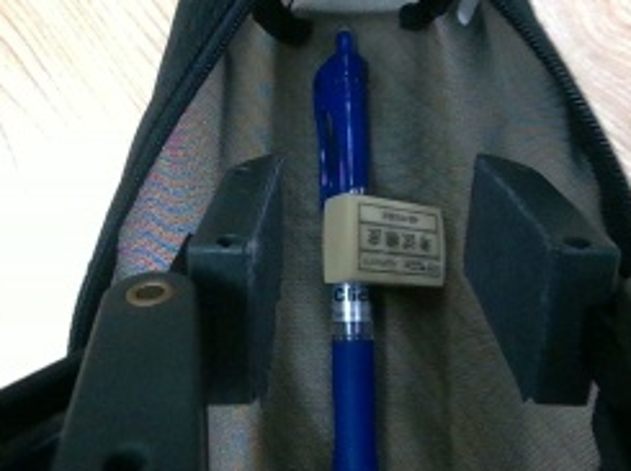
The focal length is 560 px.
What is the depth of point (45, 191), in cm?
17.9
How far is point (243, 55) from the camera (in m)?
0.18
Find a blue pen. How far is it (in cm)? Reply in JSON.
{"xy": [343, 73], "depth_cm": 17.4}
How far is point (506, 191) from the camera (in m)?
0.09
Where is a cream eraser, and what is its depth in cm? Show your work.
Location: (379, 232)
Edge pixels: (323, 237), (444, 243)
Apparent size = √((444 - 323)² + (243 - 237)²) = 121 px
True size ≈ 3.5 cm
Depth = focal length × true size / apparent size = 560 × 3.5 / 121 = 16.2 cm
